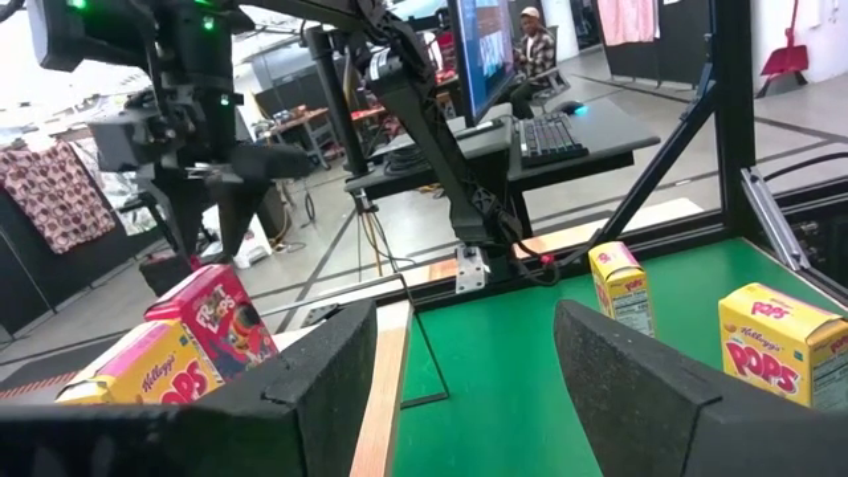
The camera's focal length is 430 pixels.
**Where is the red box located at [207, 302] relative to the yellow box located at [785, 337] in the image, left or right?**
left

**Is 10 cm forward too far, in the sense that the gripper's fingertips would go past the red box located at [207, 302]?**
Nope

**Should the gripper move down or up in the image to stay away from the yellow box located at [785, 337]?**
up

